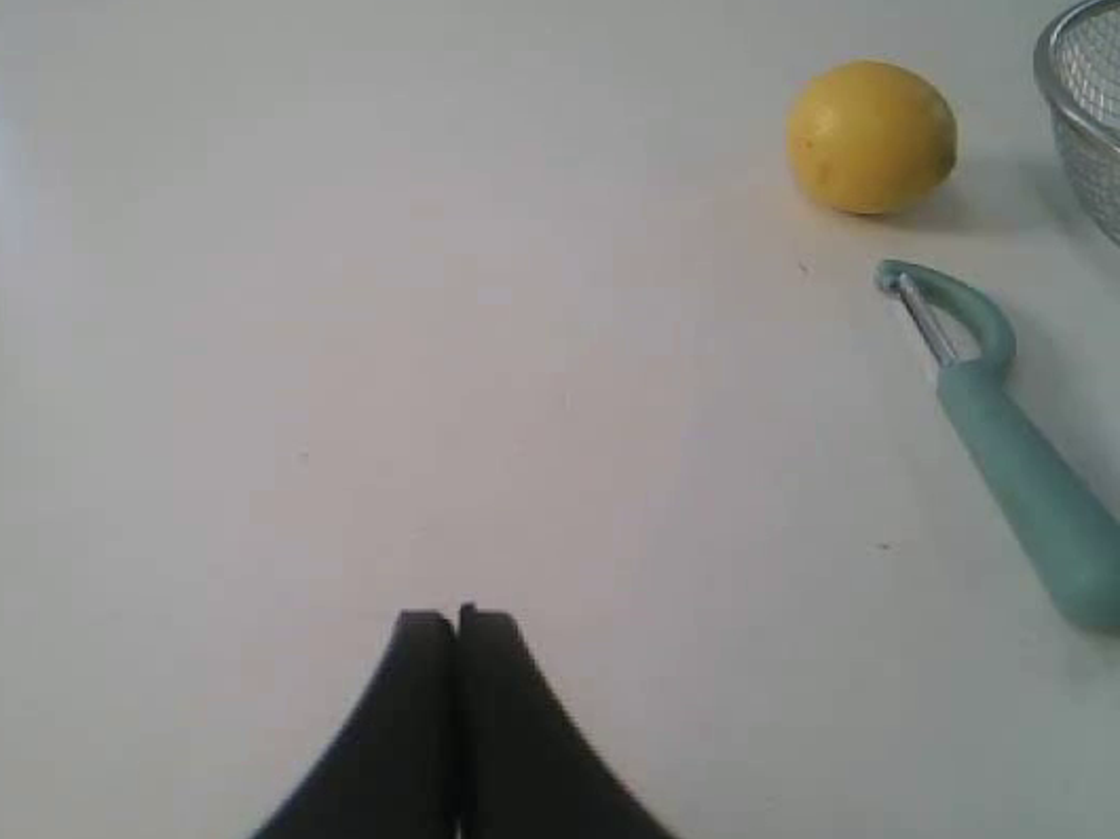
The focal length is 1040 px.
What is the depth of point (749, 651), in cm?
26.8
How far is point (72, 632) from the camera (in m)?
0.277
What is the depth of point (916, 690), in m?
0.259
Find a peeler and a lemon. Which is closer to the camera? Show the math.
Peeler: pixel (1015, 444), depth: about 30.4 cm
Lemon: pixel (869, 136), depth: about 39.2 cm
Depths: 30.4 < 39.2
Answer: peeler
